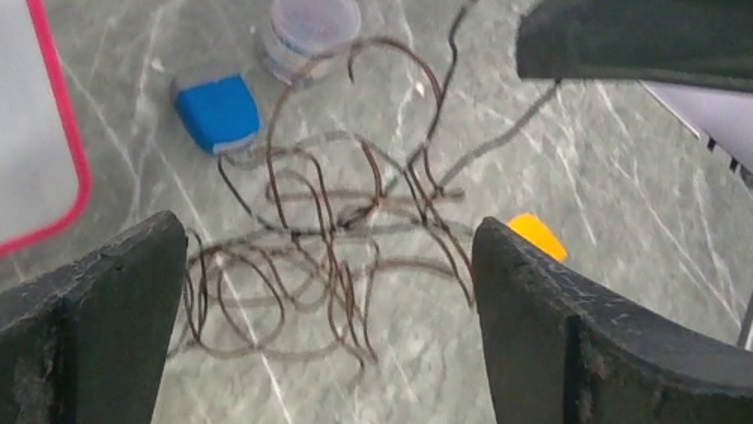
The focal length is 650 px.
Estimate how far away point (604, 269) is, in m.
0.488
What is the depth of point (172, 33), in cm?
43.8
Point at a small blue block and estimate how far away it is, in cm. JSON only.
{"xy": [215, 104], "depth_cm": 40.1}
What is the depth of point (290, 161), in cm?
42.8
